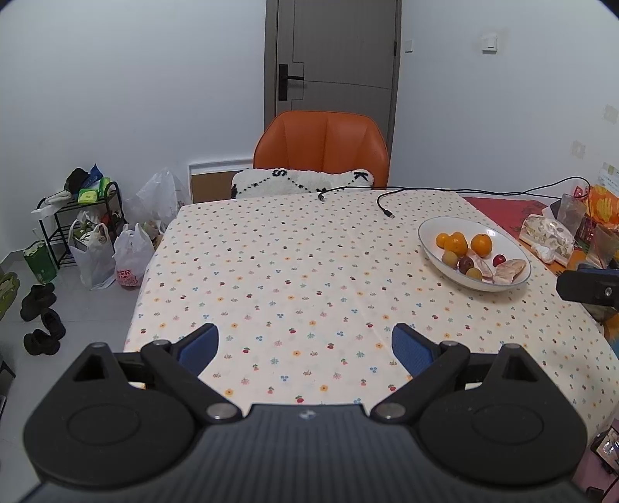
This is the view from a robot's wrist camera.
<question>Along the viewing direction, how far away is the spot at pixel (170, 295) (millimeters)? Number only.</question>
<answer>346</answer>
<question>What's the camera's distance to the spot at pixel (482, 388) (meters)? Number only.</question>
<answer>0.061</answer>
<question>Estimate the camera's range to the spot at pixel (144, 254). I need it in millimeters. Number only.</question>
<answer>1315</answer>
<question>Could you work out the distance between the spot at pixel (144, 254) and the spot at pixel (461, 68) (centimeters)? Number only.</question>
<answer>185.8</answer>
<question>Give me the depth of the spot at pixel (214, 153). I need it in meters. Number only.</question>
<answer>1.636</answer>
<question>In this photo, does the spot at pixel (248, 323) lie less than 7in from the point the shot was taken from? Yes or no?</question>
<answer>No</answer>
